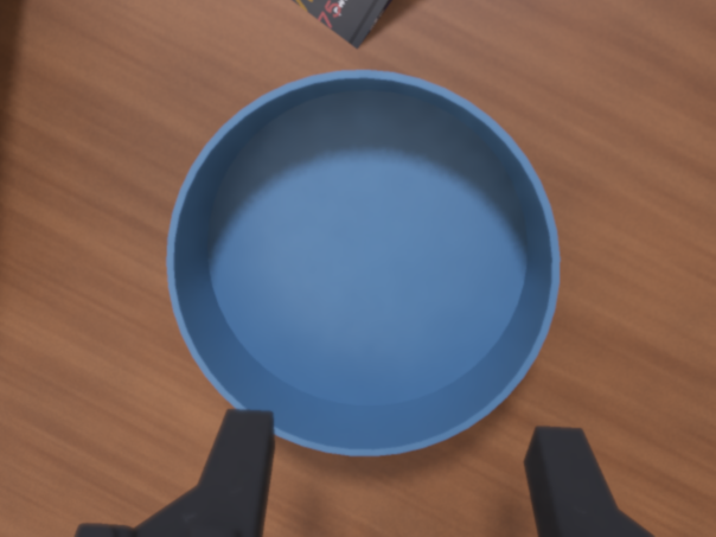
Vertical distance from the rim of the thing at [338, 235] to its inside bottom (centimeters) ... 2.1 cm
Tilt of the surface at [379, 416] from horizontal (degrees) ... 85°
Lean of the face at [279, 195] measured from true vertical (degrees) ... 90°
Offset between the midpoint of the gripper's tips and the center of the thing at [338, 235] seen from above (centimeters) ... 2.3 cm
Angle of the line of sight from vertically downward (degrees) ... 12°
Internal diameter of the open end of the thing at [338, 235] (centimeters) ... 7.7 cm
